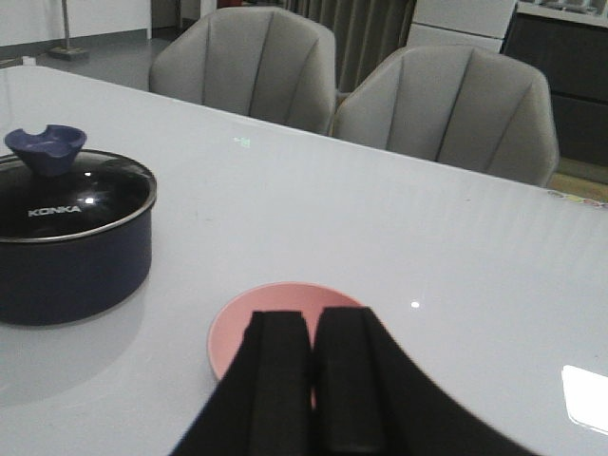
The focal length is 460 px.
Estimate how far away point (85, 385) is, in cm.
34.8
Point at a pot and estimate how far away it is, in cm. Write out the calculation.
Location: (77, 220)
Edge pixels: (77, 130), (77, 318)
Size in pixels = 318 - 130 = 188 px
Actual size: about 16.2 cm
Distance from the camera = focal length * actual size / size in pixels = 460 * 16.2 / 188 = 39.6 cm
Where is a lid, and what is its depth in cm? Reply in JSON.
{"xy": [106, 189], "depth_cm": 42.3}
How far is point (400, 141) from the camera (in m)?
1.113
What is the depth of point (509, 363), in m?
0.427
